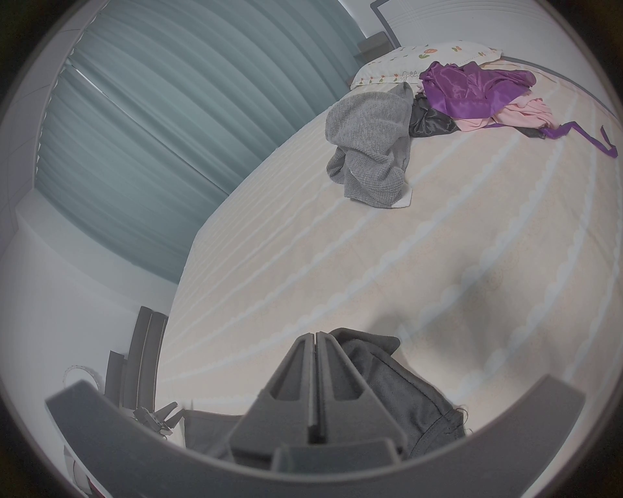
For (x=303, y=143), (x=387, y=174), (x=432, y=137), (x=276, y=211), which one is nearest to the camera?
(x=387, y=174)

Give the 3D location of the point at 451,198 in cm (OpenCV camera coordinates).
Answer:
(18.2, -6.5, 17.3)

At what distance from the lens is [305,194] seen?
39.3 centimetres

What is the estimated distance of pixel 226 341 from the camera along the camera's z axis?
11.88 inches

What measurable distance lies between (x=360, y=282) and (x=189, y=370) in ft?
1.67

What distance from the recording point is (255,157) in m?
1.21

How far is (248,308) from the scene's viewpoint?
0.31 metres

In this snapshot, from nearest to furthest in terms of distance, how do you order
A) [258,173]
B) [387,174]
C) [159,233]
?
[387,174] → [258,173] → [159,233]

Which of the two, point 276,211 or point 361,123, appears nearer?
point 361,123

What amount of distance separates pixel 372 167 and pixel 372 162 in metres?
0.01

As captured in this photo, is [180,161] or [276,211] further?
[180,161]

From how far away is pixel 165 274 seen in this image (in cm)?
183.8

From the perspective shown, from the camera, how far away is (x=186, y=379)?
327 millimetres

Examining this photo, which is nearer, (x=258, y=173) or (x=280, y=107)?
(x=258, y=173)

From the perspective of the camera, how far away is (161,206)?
48.93 inches

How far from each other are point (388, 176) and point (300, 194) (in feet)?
0.81

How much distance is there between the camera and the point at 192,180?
1.19m

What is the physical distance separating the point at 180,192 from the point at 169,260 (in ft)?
3.34

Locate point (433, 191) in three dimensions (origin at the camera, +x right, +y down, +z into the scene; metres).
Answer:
(0.170, -0.079, 0.194)

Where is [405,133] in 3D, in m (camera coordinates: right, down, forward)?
(0.167, -0.206, 0.238)

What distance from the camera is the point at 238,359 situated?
258 mm

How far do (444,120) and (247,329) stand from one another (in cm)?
53.9

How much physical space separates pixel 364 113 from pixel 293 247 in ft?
0.86
